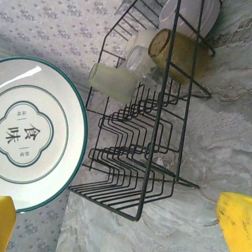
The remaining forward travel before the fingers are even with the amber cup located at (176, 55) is 26.2 cm.
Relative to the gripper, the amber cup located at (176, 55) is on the right.
